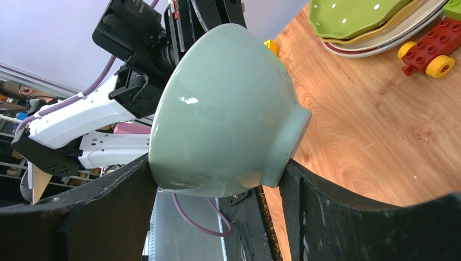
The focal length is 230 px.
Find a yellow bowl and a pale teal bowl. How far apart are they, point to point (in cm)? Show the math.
Yellow bowl: pixel (404, 13), depth ≈ 30.5 cm
Pale teal bowl: pixel (231, 119), depth ≈ 11.3 cm
Gap across the image ≈ 27.5 cm
Depth gap = 30.5 − 11.3 = 19.2 cm
Straight-line distance = √(gap across the image² + depth gap²) = √(27.5² + 19.2²) = 33.5 cm
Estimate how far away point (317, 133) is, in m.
0.421
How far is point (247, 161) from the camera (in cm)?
12.2
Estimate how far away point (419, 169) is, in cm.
28.8
